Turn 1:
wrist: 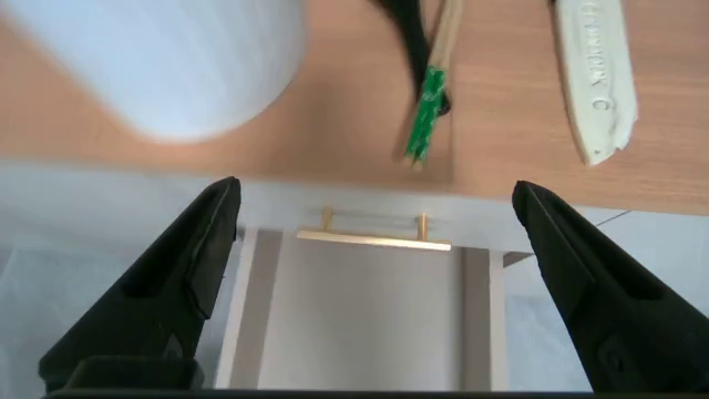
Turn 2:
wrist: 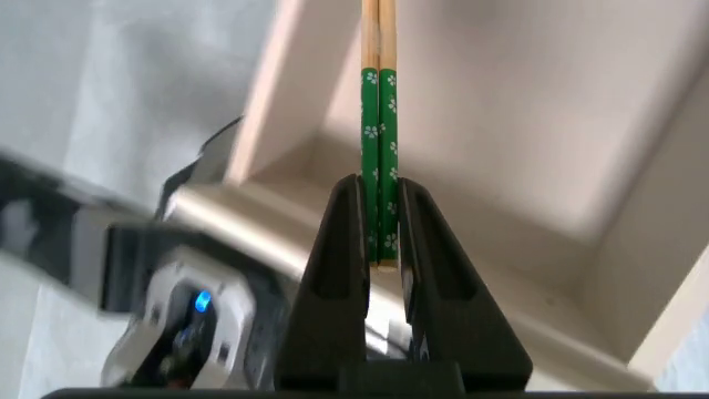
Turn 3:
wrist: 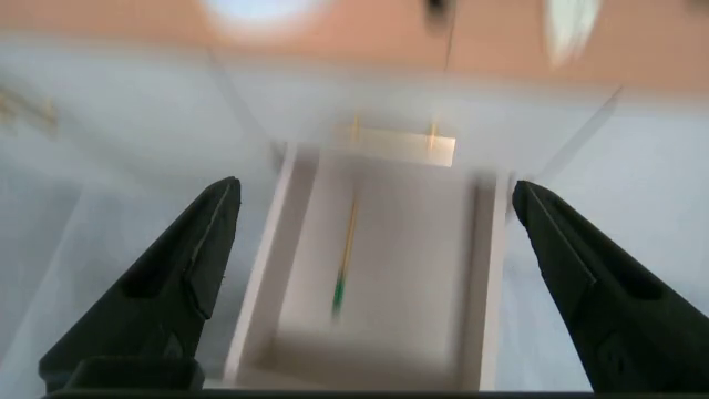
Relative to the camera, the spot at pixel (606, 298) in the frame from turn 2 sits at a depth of 12.4 inches.
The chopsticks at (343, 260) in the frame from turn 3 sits 26.1 inches from the camera.
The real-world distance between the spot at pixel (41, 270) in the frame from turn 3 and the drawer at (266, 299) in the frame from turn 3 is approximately 35.6 inches.
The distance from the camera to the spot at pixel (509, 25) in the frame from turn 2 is 14.3 inches.
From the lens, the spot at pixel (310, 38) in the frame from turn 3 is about 13.0 inches away.
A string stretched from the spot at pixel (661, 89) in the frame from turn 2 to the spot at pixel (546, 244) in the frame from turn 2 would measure 6.9 inches.
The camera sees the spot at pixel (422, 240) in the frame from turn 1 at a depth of 13.4 inches.
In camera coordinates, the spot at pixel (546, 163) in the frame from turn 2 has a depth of 14.7 inches.
